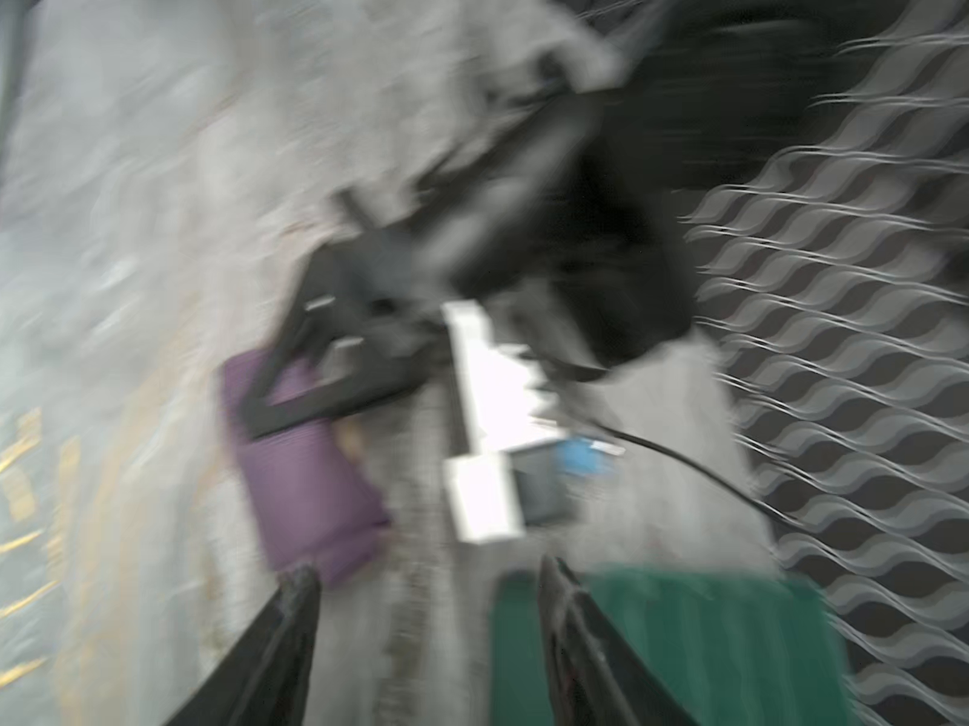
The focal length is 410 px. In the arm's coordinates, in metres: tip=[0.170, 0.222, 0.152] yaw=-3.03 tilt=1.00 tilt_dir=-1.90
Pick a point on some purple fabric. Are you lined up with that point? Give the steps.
Purple fabric: at (322, 515)
Spot straight below the gripper: (275, 562)
Gap right in the image ≈ 0.008 m
Gap up in the image ≈ 0.018 m
Image right, in the arm's axes = (cos(yaw), sin(yaw)) = (cos(-3.03), sin(-3.03)) = (-0.994, -0.111)
Image up, in the arm's axes = (-sin(yaw), cos(yaw)) = (0.111, -0.994)
Move = gap right × image right + gap up × image up = 0.008 × (-0.994, -0.111) + 0.018 × (0.111, -0.994) = (-0.006, -0.019) m
Goal = tip + move = (0.170, 0.222) + (-0.006, -0.019) = (0.164, 0.203) m
Length of the move = √((-0.006)² + (-0.019)²) = 0.01992 m
Lined up (within 0.02 m)? 0.01992 < 0.02, so yes
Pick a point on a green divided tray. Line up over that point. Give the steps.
Green divided tray: at (734, 639)
Spot straight below the gripper: (275, 562)
Gap right in the image ≈ 0.300 m
Gap up in the image ≈ -0.052 m
Image right, in the arm's axes = (cos(yaw), sin(yaw)) = (cos(-3.03), sin(-3.03)) = (-0.994, -0.111)
Image up, in the arm's axes = (-sin(yaw), cos(yaw)) = (0.111, -0.994)
Move = gap right × image right + gap up × image up = 0.300 × (-0.994, -0.111) + (-0.052) × (0.111, -0.994) = (-0.304, 0.018) m
Goal = tip + move = (0.170, 0.222) + (-0.304, 0.018) = (-0.134, 0.240) m
Length of the move = √((-0.304)² + 0.018²) = 0.305 m
Lined up to begin with (within 0.02 m)? 0.305 ≥ 0.02, so no
